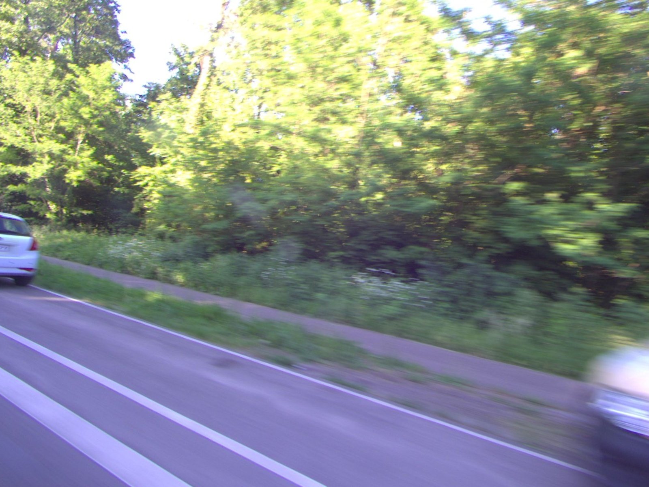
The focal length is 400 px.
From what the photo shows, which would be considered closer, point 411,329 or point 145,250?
point 411,329

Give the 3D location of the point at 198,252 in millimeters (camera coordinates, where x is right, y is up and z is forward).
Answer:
(-4078, -282, 13137)

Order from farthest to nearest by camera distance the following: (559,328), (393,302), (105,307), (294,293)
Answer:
(294,293) > (393,302) > (105,307) > (559,328)

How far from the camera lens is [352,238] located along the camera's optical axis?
500 inches

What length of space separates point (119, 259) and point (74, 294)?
5556 mm

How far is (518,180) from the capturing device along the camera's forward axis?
11.2 m

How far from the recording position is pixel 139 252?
14.4 m

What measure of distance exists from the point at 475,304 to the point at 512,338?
44.0 inches

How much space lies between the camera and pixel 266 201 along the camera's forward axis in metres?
12.7

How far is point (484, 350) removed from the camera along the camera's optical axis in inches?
300

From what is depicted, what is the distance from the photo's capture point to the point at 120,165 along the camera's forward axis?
26.4 metres

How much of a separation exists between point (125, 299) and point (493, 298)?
8.30 meters

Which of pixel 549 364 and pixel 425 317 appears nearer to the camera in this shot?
pixel 549 364

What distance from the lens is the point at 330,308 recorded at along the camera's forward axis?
9.64m

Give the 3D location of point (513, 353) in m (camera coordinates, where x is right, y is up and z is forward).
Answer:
(3.61, -2.03, 7.50)

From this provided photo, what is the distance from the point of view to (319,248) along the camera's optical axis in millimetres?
13014

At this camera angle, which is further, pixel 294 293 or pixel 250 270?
pixel 250 270

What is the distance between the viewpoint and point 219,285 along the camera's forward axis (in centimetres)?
1152

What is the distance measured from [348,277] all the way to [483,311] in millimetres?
4057

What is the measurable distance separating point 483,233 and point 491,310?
3.12 m

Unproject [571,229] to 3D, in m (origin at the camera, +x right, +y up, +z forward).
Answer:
(5.48, 0.30, 8.73)

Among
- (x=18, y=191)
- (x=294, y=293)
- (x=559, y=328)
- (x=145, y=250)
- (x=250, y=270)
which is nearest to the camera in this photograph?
(x=559, y=328)

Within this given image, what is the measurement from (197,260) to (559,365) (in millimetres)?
10277
